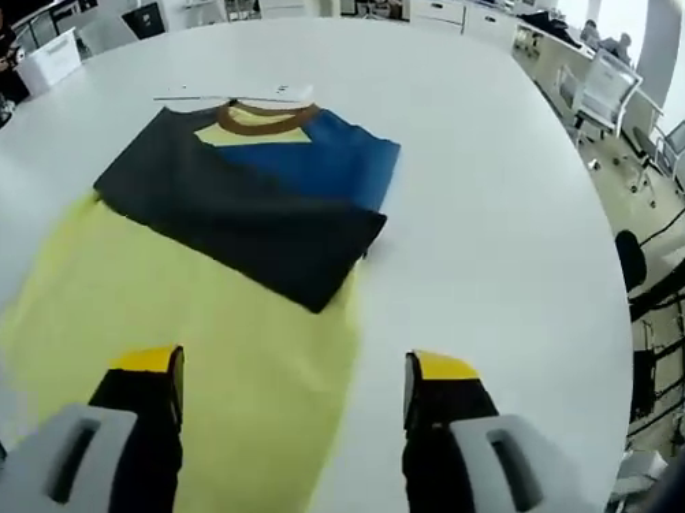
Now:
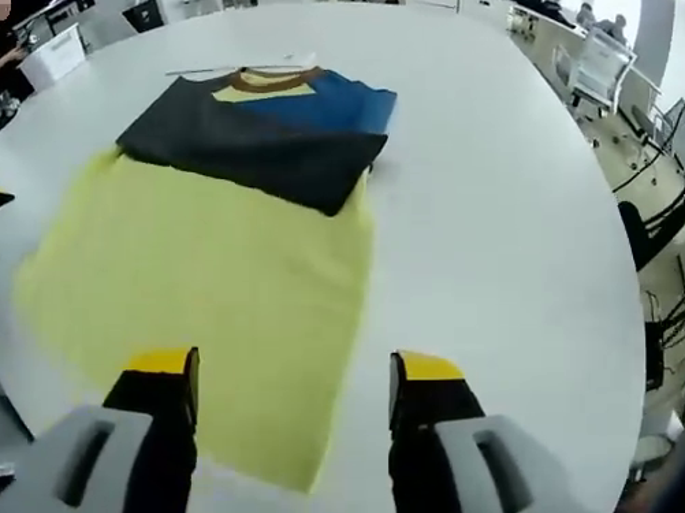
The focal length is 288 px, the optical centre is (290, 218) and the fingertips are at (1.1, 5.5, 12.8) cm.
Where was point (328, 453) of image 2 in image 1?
out of view
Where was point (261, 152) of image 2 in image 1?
[244, 220]
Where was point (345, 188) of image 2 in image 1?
[333, 283]
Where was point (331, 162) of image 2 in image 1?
[320, 246]
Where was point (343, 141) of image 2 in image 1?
[336, 219]
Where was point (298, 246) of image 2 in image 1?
[281, 346]
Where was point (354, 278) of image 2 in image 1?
[338, 387]
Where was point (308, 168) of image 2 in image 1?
[294, 251]
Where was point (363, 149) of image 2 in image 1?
[356, 236]
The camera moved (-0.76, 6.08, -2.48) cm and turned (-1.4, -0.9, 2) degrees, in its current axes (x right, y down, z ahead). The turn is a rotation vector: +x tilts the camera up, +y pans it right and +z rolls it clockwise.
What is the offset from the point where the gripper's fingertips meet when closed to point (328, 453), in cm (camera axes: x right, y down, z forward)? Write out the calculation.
Match in image 1: out of view, so can't triangulate
Estimated depth ≈ 11.6 cm
Right of the camera ≈ 2.0 cm
Down from the camera ≈ 12.7 cm
From the fingertips = (right, down, depth) − fingertips = (2.0, 12.7, 11.6) − (1.1, 5.5, 12.8) = (0.9, 7.2, -1.2) cm
If I closed now, would that point be between the fingertips? no
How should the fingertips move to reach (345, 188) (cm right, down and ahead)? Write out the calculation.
Match in image 1: (333, 283)
Lens distortion: small
Corrected for the turn = (333, 283) rotated by (1.4, 0.9, -2) degrees = (340, 274)
Disparity in y = 274 − 188 = 86 px
Pixels from centre = 274 − 218 = 56 px
Depth = (focal length × move down − pixels from centre × move ahead) / disparity = (288 × 6.08 − 56 × (-2.48)) / 86 = (1751.04 − (-138.88)) / 86 = 1889.92 / 86 = 22.0 cm
Right of the camera = (x − centre x) × depth / focal length = (345 − 290) × 22.0 / 288 = 4.2 cm
Down from the camera = (y − centre y) × depth / focal length = (188 − 218) × 22.0 / 288 = -2.3 cm
From the fingertips = (right, down, depth) − fingertips = (4.2, -2.3, 22.0) − (1.1, 5.5, 12.8) = (3.1, -7.8, 9.2) cm
If I closed now, would that point be between the fingertips? no
